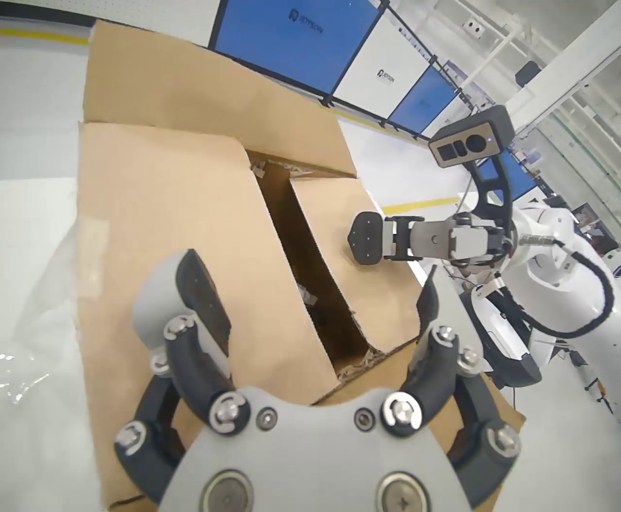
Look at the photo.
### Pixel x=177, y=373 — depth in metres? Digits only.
0.066

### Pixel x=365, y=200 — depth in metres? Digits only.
0.333

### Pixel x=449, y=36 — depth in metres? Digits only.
5.152

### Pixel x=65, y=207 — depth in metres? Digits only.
0.260

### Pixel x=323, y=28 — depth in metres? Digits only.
2.114

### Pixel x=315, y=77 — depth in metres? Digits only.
2.557

